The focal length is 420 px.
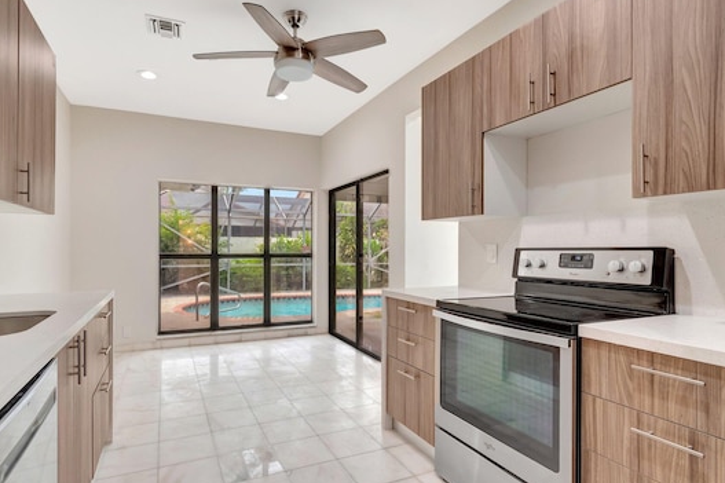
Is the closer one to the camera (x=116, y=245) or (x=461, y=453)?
(x=461, y=453)

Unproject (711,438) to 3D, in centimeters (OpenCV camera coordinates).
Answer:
(96, 55, 119)

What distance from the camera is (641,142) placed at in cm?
168

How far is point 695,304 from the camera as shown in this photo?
1.77 metres

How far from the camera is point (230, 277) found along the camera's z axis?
17.4 ft

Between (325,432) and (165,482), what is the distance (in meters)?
0.98

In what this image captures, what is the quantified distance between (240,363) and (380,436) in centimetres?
210

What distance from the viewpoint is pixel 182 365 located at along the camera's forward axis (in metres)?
4.14

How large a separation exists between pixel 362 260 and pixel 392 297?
228cm

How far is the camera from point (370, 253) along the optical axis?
4.85 m

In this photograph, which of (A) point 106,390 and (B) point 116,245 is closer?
(A) point 106,390

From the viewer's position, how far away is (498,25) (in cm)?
282

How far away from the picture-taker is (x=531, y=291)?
2.37 metres

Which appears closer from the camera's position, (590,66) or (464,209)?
(590,66)

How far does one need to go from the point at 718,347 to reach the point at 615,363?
0.95 feet

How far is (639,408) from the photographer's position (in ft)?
4.44

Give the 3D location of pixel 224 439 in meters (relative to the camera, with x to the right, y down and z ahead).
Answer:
(-0.87, 1.25, 2.54)

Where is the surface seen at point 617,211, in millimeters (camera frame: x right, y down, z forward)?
(1228, -143, 2093)

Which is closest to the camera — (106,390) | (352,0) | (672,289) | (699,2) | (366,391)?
(699,2)

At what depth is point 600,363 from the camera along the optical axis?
4.82 feet

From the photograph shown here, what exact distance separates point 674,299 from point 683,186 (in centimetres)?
54

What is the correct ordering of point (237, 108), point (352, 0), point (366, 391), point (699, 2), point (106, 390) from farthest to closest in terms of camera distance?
point (237, 108)
point (366, 391)
point (352, 0)
point (106, 390)
point (699, 2)

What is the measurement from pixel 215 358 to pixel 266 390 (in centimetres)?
126
